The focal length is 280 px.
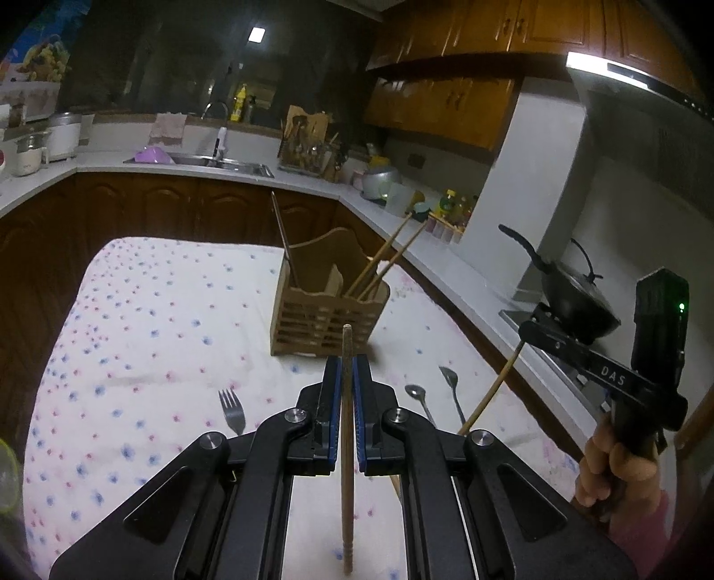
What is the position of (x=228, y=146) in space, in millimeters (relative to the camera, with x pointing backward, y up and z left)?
(-1450, 923, 722)

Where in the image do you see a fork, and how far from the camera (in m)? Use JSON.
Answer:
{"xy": [233, 413], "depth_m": 0.280}

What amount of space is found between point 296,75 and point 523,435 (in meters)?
2.176

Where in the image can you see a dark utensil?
[280,225]

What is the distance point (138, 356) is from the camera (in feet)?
0.928

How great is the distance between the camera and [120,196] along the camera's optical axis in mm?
925

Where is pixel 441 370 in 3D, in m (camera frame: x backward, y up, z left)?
(-0.476, -0.144, -0.182)

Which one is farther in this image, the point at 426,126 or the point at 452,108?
the point at 426,126

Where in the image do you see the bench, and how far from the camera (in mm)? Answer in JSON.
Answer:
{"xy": [147, 339], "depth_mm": 311}

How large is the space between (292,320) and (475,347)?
460mm

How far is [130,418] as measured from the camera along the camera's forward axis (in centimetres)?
21.2

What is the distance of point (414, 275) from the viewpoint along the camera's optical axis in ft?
2.837

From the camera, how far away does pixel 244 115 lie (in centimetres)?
141.0

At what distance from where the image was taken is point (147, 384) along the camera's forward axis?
25.9 cm

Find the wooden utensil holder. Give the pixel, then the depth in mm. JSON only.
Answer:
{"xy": [328, 312], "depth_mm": 369}

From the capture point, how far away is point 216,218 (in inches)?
47.49

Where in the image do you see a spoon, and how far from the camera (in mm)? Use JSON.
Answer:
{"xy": [417, 397], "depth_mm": 399}

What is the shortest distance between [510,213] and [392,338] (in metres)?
0.721

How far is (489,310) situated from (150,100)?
2.207 m

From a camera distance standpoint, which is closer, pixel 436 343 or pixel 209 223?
pixel 436 343

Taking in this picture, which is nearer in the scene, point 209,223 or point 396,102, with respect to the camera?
point 209,223

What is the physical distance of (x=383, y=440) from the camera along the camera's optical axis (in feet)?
0.226
